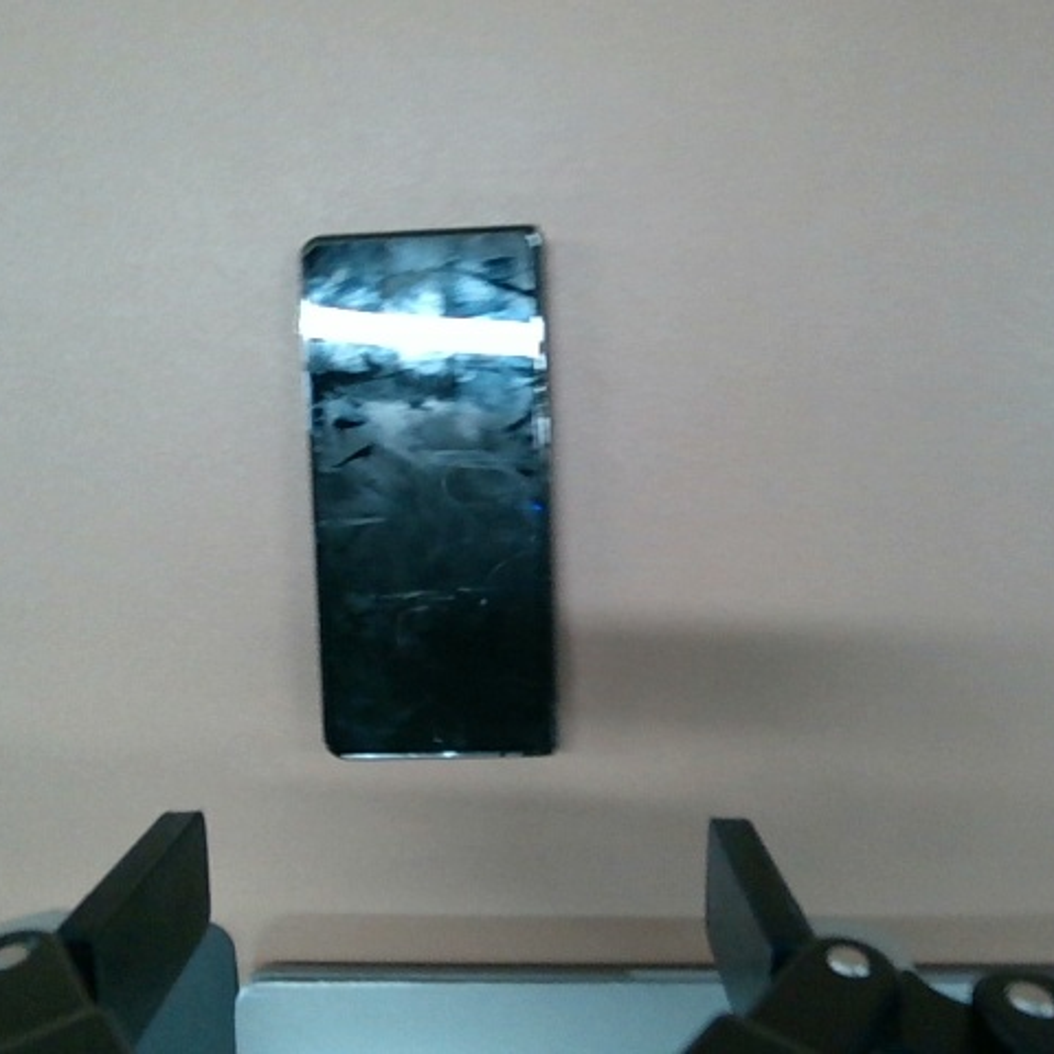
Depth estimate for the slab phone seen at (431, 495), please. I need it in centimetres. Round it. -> 26 centimetres
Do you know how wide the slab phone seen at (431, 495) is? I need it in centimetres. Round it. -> 7 centimetres
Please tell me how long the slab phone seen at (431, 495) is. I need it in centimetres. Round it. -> 16 centimetres
